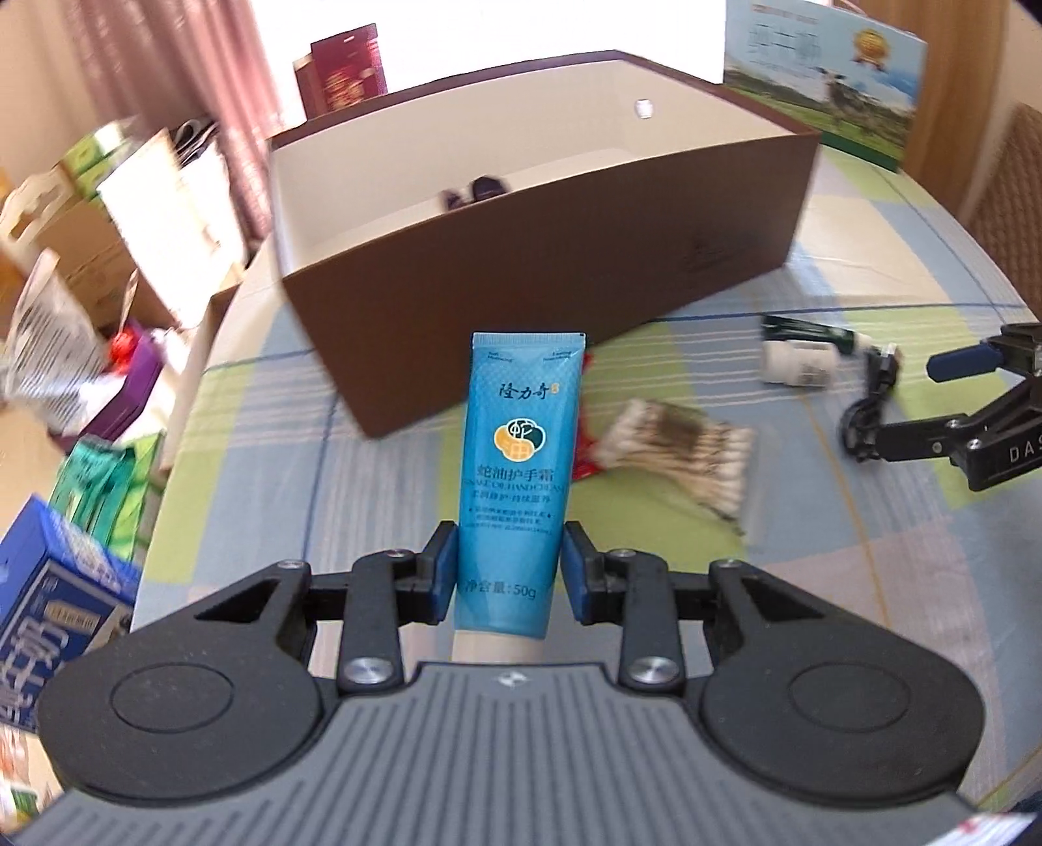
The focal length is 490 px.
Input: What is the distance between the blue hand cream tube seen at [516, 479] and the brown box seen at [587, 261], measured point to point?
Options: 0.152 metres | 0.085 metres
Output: 0.152 metres
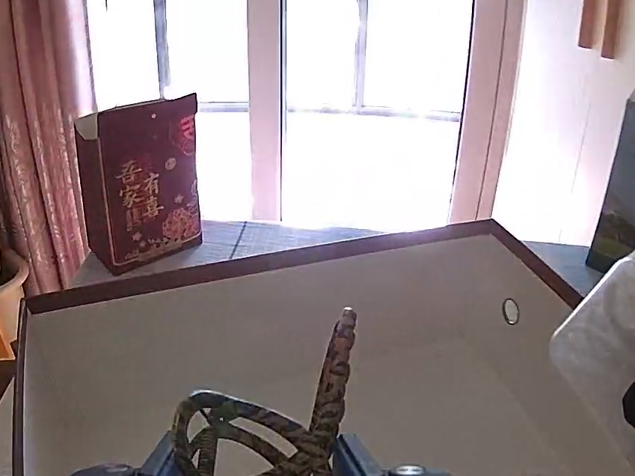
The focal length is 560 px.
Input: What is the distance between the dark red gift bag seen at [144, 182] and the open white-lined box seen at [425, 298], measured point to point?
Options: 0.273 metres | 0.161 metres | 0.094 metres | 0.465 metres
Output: 0.273 metres
